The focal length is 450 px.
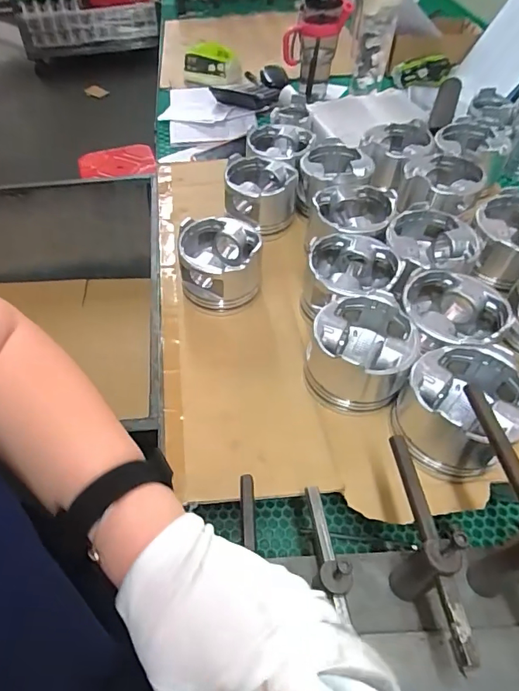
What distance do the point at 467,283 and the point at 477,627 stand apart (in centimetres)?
33.1

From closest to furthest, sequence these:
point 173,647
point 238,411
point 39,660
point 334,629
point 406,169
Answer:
point 39,660
point 173,647
point 334,629
point 238,411
point 406,169

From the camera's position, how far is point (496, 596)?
380 mm

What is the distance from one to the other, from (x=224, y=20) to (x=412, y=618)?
80.57 inches

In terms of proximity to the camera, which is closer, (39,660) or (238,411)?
(39,660)

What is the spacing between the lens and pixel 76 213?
4.118ft

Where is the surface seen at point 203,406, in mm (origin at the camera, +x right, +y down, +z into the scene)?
(-67, 68, 497)

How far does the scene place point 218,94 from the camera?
1098 mm

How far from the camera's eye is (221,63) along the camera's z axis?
48.62 inches

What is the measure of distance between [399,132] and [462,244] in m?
0.296

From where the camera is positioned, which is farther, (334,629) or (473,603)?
(473,603)

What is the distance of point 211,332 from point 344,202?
27.0 centimetres

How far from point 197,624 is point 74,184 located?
1229 mm

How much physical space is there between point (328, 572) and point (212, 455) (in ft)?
0.546

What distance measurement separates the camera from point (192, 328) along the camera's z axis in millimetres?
568

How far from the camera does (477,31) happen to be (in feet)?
4.274

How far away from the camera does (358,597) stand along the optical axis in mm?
367

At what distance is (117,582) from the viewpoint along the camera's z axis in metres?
0.258

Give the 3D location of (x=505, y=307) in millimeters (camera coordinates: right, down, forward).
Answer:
(243, -39, 505)

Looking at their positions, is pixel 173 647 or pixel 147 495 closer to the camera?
pixel 173 647

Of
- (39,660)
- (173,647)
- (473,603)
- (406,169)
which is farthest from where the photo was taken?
(406,169)

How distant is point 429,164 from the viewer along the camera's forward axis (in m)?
0.688

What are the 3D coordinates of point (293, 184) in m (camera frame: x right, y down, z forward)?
(0.039, -0.224, 0.640)
